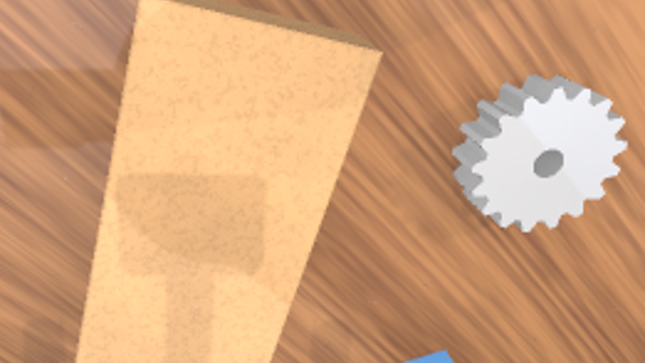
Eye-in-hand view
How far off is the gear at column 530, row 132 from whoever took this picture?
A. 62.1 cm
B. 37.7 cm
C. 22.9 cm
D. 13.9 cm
C. 22.9 cm

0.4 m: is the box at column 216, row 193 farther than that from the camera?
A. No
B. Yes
A. No

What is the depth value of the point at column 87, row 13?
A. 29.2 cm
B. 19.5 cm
B. 19.5 cm

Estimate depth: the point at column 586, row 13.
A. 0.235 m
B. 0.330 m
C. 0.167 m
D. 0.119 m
A. 0.235 m

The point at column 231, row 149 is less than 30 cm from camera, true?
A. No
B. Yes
B. Yes

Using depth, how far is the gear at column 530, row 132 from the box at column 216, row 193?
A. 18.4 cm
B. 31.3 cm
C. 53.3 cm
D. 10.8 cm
D. 10.8 cm

